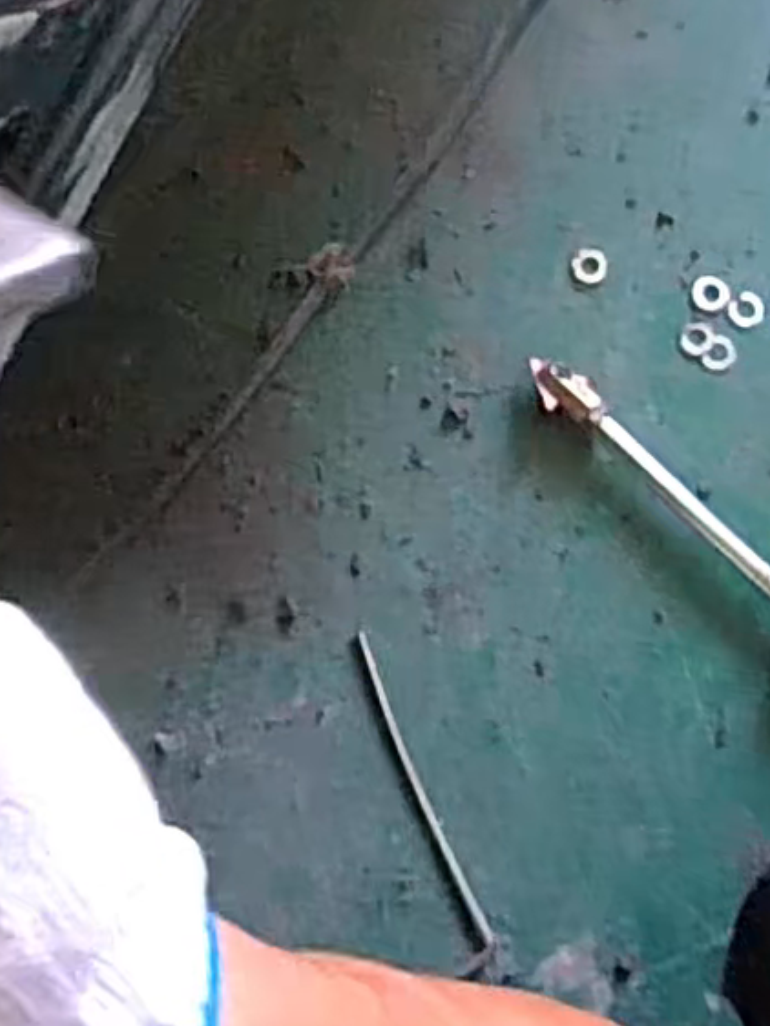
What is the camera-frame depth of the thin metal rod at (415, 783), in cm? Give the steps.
Edges: (365, 633), (484, 969)
Real size across the line of sight ≈ 21.2 cm
Size in the image = √((484 − 365)² + (969 − 633)²) = 356 px
Focal length ≈ 1250 px
Depth = focal length × real size / size in the image = 1250 × 21.2 / 356 = 74.4 cm
